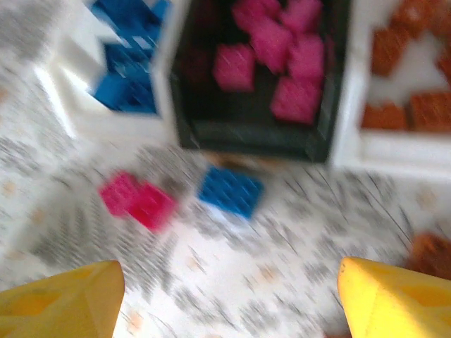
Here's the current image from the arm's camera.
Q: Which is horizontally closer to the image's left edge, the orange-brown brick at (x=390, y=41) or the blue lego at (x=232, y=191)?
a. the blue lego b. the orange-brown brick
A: a
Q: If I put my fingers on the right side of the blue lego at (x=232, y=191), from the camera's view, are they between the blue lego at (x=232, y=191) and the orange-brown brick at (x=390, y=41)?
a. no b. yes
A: b
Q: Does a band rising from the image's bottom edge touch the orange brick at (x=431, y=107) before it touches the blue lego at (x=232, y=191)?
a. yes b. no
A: b
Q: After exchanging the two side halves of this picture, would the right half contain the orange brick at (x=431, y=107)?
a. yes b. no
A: b
